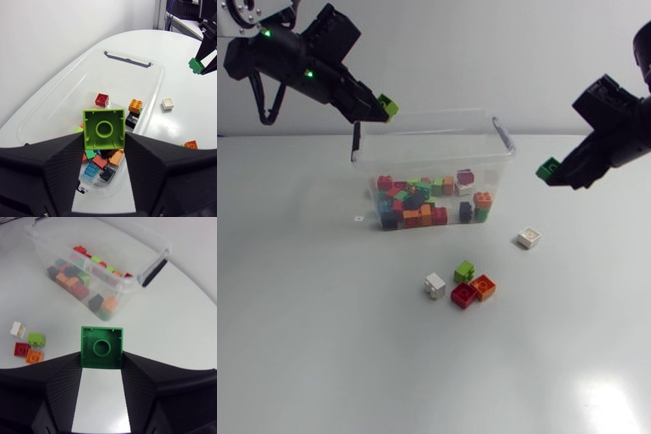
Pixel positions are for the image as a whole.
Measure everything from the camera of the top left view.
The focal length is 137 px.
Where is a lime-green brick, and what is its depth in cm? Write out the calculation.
Pixel: (104, 128)
Edges: (103, 109), (104, 149)
Apparent size = √((104 − 103)² + (149 − 109)²) = 40 px
Physical size ≈ 3.2 cm
Depth = focal length × physical size ÷ apparent size = 137 × 3.2 ÷ 40 = 11.0 cm
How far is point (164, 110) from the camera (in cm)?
40.5
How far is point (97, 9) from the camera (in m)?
0.59
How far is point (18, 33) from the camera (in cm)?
34.4
